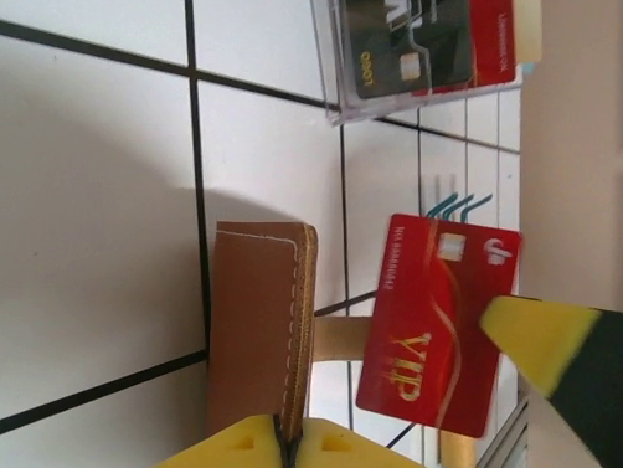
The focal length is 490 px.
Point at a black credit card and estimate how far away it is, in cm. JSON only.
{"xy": [406, 20], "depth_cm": 22.8}
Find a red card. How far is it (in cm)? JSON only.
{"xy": [428, 370], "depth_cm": 20.1}
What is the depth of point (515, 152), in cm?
53.8
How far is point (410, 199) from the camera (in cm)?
32.0
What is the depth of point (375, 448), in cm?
7.7
